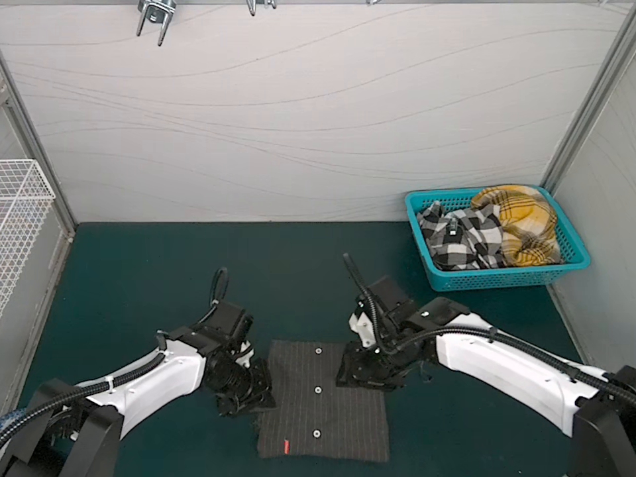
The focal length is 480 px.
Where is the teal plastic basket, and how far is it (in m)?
(574, 256), 1.068 m
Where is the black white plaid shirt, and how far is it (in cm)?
(468, 238), 108.6 cm
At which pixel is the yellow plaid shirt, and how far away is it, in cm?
(528, 218), 108.1 cm
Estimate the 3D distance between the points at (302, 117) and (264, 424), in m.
0.63
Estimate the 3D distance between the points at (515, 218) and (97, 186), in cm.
98.9
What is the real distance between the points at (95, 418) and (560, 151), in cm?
112.4
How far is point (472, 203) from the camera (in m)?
1.18
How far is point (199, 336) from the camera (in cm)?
68.1
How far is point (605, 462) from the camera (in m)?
0.45
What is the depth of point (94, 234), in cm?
126.6
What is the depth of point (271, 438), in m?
0.86
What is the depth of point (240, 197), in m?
1.21
